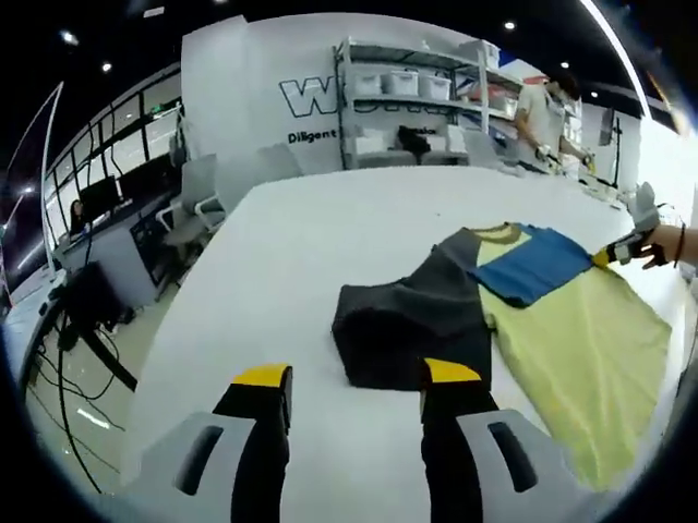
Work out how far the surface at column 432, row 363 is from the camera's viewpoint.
0.09 m
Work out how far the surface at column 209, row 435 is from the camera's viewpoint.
0.05 m
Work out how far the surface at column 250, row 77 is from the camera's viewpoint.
1.64 m
